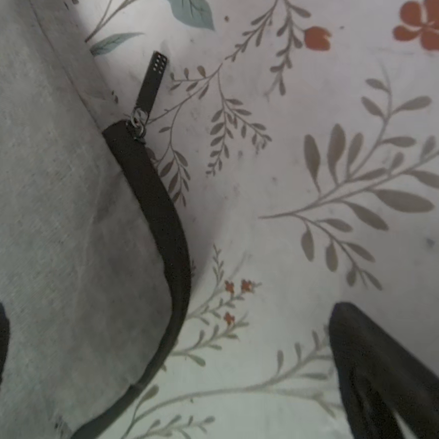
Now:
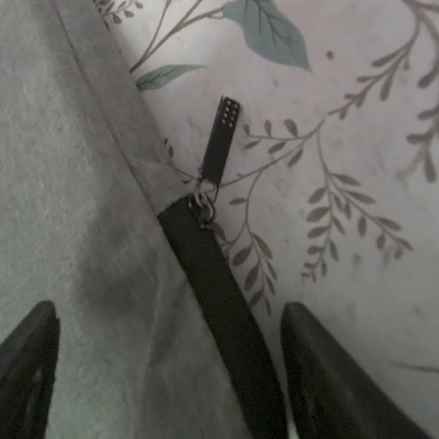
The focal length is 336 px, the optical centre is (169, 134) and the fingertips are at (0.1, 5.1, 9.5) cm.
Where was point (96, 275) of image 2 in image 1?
[53, 177]
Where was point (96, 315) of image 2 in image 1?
[52, 207]
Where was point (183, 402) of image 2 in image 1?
[116, 241]
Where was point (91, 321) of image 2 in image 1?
[48, 213]
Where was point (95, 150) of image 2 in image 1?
[54, 86]
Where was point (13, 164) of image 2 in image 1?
out of view
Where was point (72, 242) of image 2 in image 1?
[34, 157]
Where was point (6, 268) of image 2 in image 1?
out of view
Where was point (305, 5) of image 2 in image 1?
out of view
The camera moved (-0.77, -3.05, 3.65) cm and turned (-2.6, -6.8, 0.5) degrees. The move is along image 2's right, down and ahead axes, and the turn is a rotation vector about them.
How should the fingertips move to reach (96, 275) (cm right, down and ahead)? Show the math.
Same point in image 1: (53, 177)
Lens distortion: small
With the camera's turn undone = (53, 177) rotated by (2.6, 6.8, -0.5) degrees = (97, 161)
Shift in y = 161 − 275 = -114 px
Pixels from centre = 161 − 134 = 27 px
Depth = (focal length × move down − pixels from centre × move ahead) ÷ shift = (336 × (-3.05) − 27 × 3.65) ÷ (-114) = (-1024.8 − 98.55) ÷ (-114) = -1123.35 ÷ (-114) = 9.9 cm
Right of the camera ≈ -2.2 cm
Down from the camera ≈ 3.8 cm
From the fingertips = (right, down, depth) − fingertips = (-2.2, 3.8, 9.9) − (0.1, 5.1, 9.5) = (-2.3, -1.3, 0.4) cm
Between the fingers? maybe
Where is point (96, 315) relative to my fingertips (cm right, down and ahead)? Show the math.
Same point in image 1: (52, 207)
Lens distortion: small
With the camera's turn undone = (52, 207) rotated by (2.6, 6.8, -0.5) degrees = (96, 190)
Shift in y = 190 − 315 = -125 px
Pixels from centre = 190 − 134 = 56 px
Depth = (focal length × move down − pixels from centre × move ahead) ÷ shift = (336 × (-3.05) − 56 × 3.65) ÷ (-125) = (-1024.8 − 204.4) ÷ (-125) = -1229.2 ÷ (-125) = 9.8 cm
Right of the camera ≈ -2.1 cm
Down from the camera ≈ 4.9 cm
From the fingertips = (right, down, depth) − fingertips = (-2.1, 4.9, 9.8) − (0.1, 5.1, 9.5) = (-2.2, -0.2, 0.3) cm
Between the fingers? maybe
